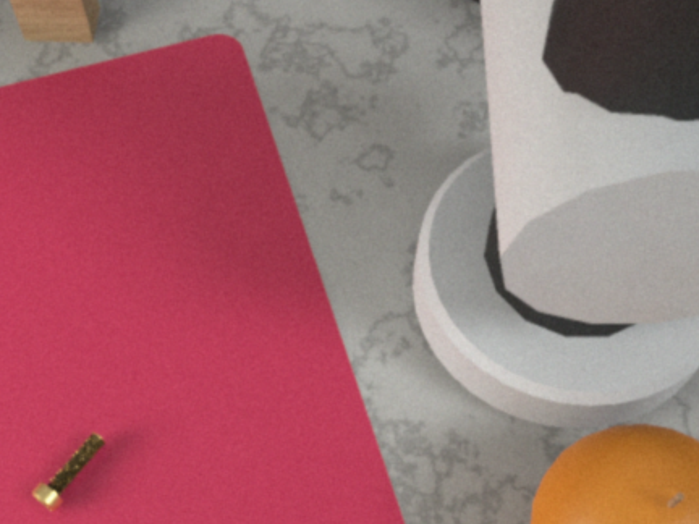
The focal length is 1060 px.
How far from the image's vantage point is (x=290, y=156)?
51.8 centimetres

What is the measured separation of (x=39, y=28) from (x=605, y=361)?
0.325m

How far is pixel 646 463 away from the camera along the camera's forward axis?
1.231ft

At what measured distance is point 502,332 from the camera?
438mm

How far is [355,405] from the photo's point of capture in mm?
457

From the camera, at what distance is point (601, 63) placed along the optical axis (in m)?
0.308

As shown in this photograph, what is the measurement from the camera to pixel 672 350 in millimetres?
436

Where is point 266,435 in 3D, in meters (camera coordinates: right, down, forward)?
(-0.036, 0.075, 0.449)

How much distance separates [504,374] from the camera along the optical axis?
16.95 inches

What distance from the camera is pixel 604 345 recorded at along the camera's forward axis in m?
0.436

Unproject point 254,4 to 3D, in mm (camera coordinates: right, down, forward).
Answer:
(-50, -136, 564)

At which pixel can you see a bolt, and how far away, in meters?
(68, 473), 0.430 meters
